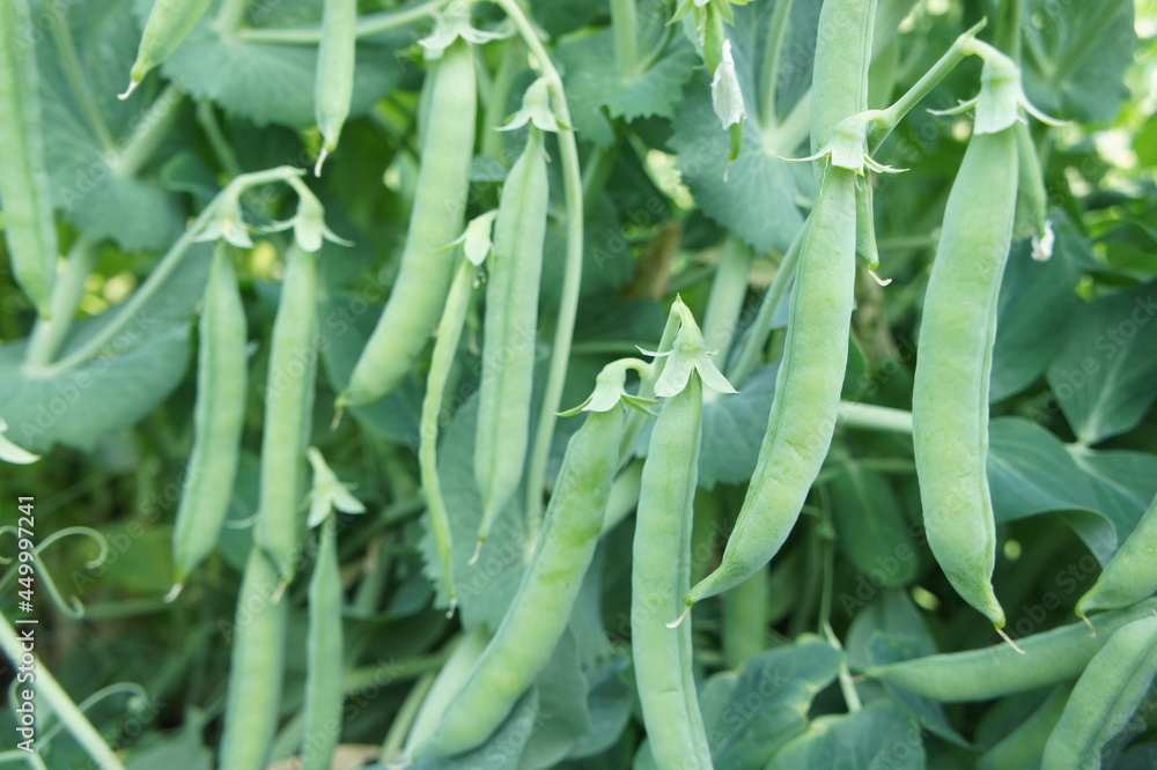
> dist the thin stem near 163,269 to the plant stem near 61,304? Answer in centimetres. Leave out the unit.
3.8
> dist the hanging pea pod near 214,420 to the green leaf near 856,741? Answer in centimetres. Leave out the unit.
13.6
> dist the curved pea pod near 964,369 to the point at 374,577? Answer in centimetres. Leave out the unit.
16.1
> dist the point at 193,278 to the point at 548,585? Answer in centimetres. Leave out the unit.
12.5
